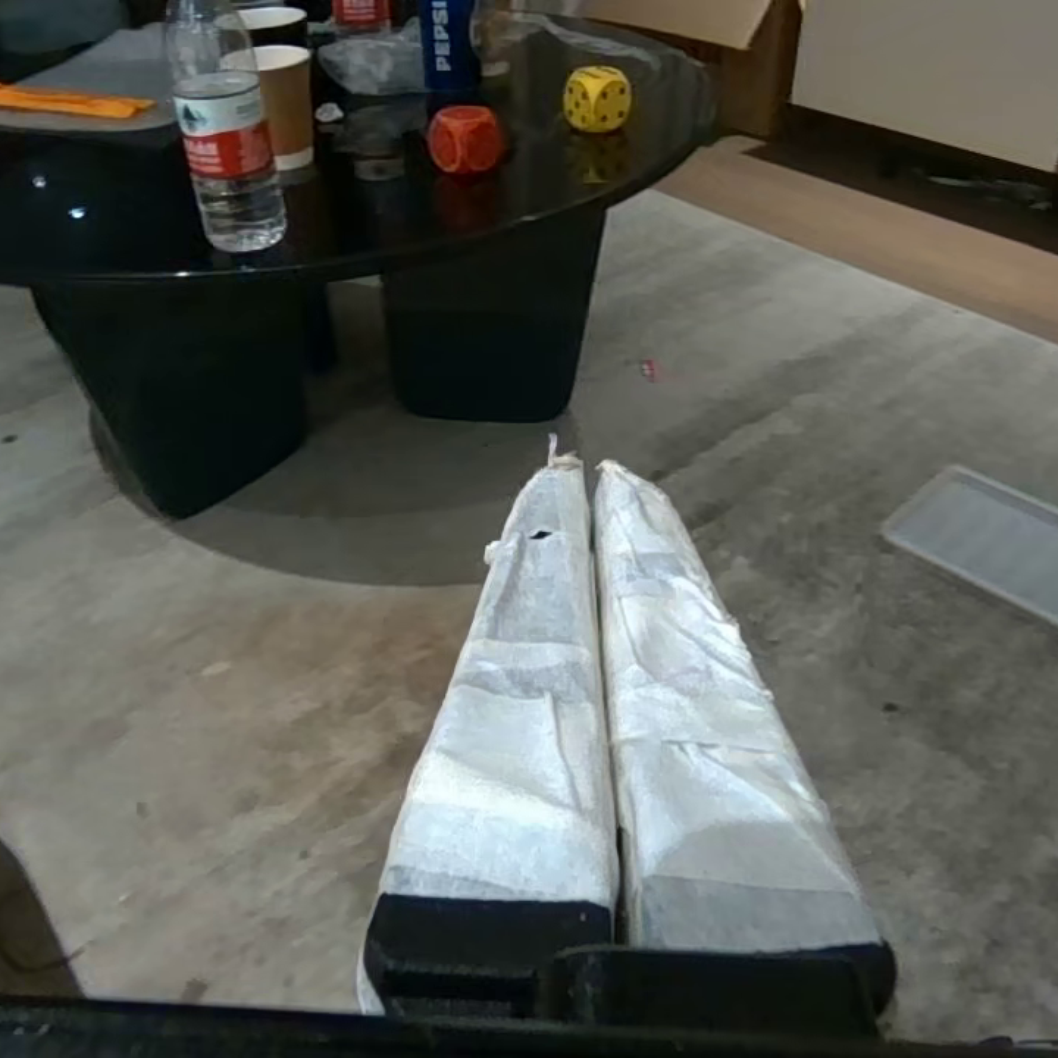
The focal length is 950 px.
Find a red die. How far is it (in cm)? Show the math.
Location: (466, 130)
Edge pixels: (428, 139), (503, 139)
Span in pixels = 503 − 428 = 75 px
Real span ≈ 6.9 cm
Distance from the camera = focal length × real span / span in pixels = 950 × 6.9 / 75 = 87.4 cm
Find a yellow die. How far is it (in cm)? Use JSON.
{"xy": [595, 100], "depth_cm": 93.1}
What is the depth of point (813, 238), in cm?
178.0
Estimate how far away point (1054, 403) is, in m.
1.331
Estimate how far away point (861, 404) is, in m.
1.341
